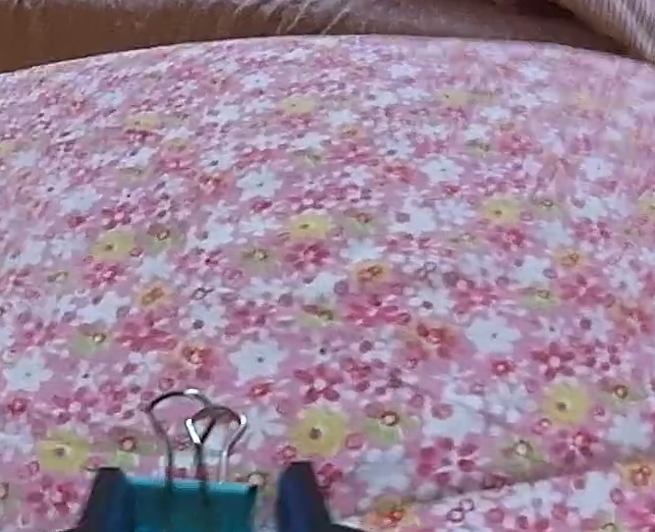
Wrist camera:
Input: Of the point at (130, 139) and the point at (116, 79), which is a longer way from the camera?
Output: The point at (116, 79), it's more distant.
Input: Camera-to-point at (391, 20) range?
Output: 61.2 cm.
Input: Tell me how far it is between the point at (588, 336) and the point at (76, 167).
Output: Close to 17.8 cm.
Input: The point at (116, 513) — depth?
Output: 9.7 cm, roughly.
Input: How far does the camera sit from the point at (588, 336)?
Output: The point at (588, 336) sits about 15.1 cm away.
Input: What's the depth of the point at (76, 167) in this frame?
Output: That's 20.5 cm.
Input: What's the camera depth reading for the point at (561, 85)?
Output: It's 24.7 cm away.
